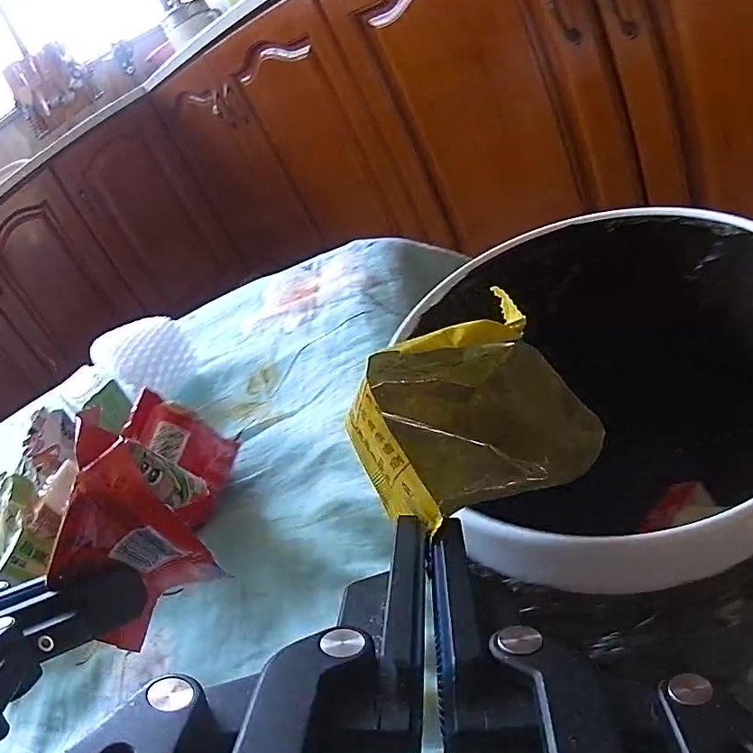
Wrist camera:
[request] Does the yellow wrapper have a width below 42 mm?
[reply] no
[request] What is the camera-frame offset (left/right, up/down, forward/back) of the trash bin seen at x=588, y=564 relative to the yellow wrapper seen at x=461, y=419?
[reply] right: 40 mm, down: 44 mm, forward: 24 mm
